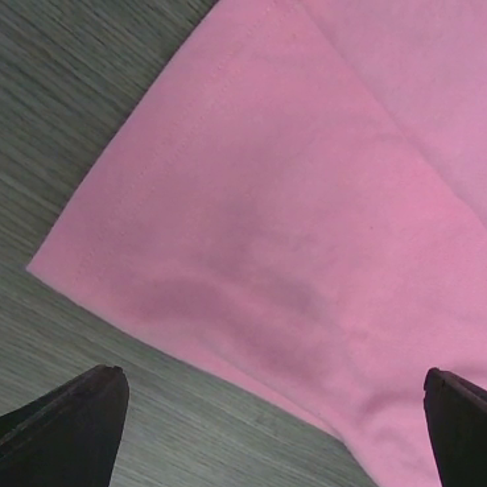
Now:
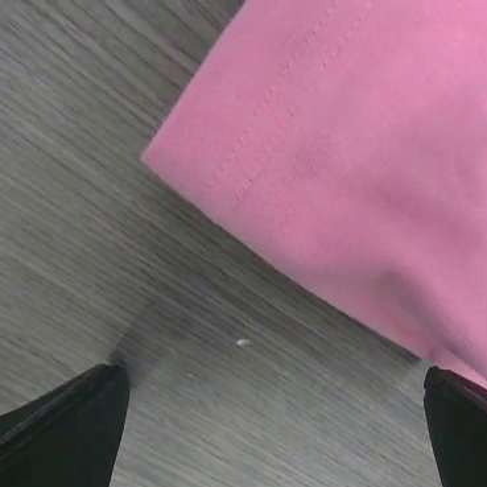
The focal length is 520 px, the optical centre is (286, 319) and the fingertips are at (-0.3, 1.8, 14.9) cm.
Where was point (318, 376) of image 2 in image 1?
[164, 407]
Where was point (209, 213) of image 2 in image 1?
[75, 300]
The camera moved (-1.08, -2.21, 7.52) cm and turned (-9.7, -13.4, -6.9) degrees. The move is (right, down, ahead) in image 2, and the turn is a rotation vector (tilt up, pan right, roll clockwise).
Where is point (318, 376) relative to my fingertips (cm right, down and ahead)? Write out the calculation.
In image 1: (164, 407)
Lens distortion: small
With the camera's turn undone = (164, 407) rotated by (9.7, 13.4, 6.9) degrees = (284, 309)
Parallax in y = 309 - 376 = -67 px
Pixels from centre = 309 - 319 = -10 px
Depth = (focal length * move down - pixels from centre * move ahead) / parallax = (520 * (-2.21) - (-10) * 7.52) / (-67) = (-1149.2 - (-75.2)) / (-67) = -1074 / (-67) = 16.0 cm
Right of the camera = (x - centre x) * depth / focal length = (318 - 286) * 16.0 / 520 = 1.0 cm
Down from the camera = (y - centre y) * depth / focal length = (376 - 319) * 16.0 / 520 = 1.8 cm
From the fingertips = (right, down, depth) - fingertips = (1.0, 1.8, 16.0) - (-0.3, 1.8, 14.9) = (1.3, 0.0, 1.1) cm
Is that point where the fingertips would close? maybe
